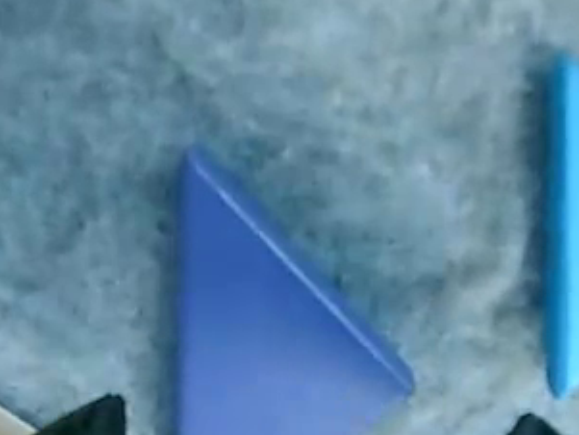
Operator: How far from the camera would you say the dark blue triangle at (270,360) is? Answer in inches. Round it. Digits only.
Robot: 5
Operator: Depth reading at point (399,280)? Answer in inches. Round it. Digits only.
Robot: 5
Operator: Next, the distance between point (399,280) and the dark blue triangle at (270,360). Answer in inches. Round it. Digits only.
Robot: 1
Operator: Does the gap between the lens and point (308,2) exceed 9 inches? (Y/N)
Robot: N
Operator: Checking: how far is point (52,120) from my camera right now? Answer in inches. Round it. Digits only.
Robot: 5
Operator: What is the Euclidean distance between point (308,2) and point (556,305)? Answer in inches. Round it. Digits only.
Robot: 2
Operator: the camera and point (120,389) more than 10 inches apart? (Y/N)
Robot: N
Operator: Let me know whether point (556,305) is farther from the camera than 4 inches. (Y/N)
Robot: Y
